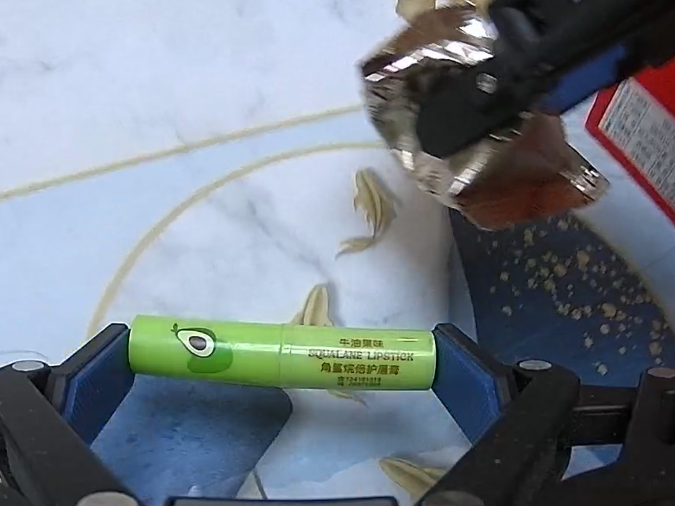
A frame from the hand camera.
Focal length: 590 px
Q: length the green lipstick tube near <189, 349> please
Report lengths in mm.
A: about 75 mm
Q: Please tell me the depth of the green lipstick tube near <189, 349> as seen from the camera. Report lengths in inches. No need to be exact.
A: about 5 in
